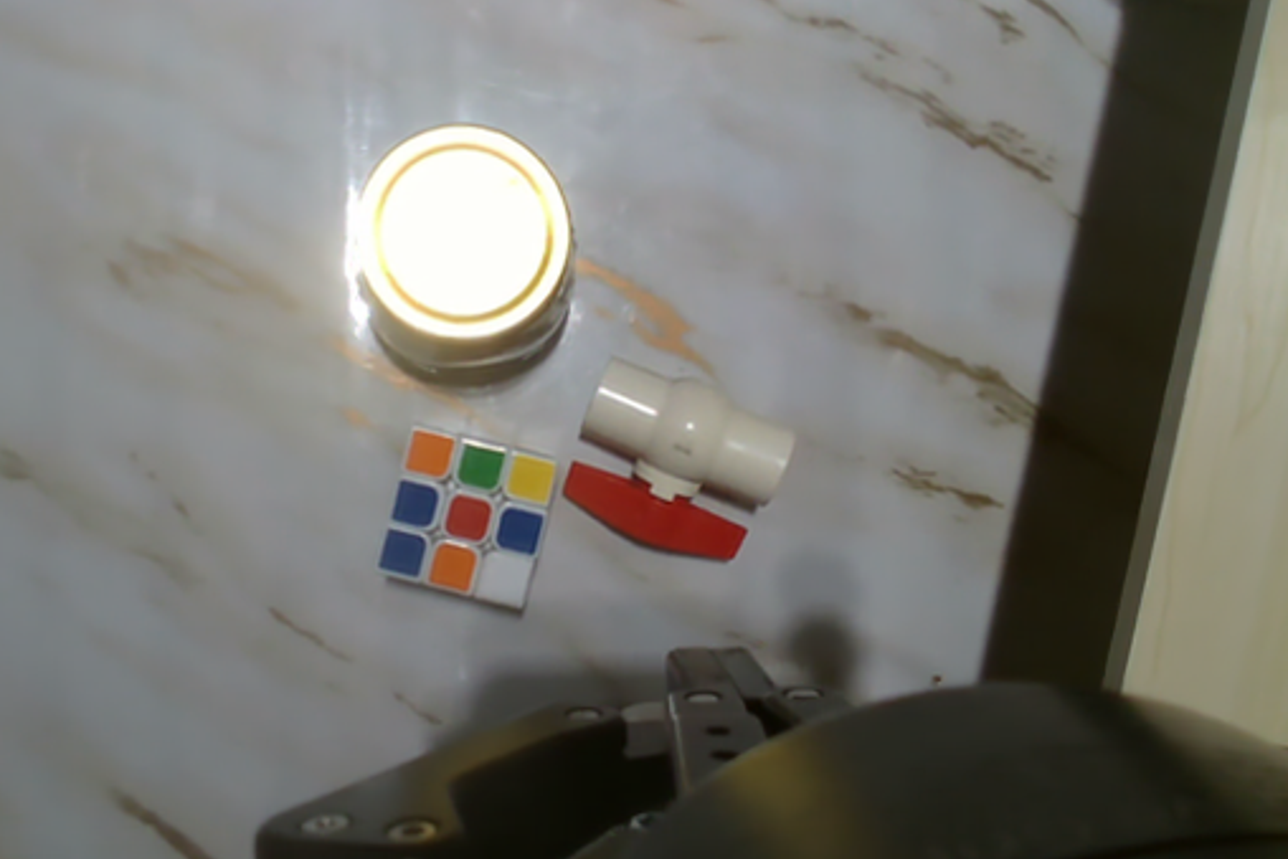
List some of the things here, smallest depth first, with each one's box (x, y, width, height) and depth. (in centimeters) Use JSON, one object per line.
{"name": "jar with gold lid", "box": [352, 124, 221, 251], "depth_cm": 37.3}
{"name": "colorful puzzle cube", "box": [378, 428, 177, 183], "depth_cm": 40.4}
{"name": "white pvc ball valve", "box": [583, 360, 213, 147], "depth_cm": 42.6}

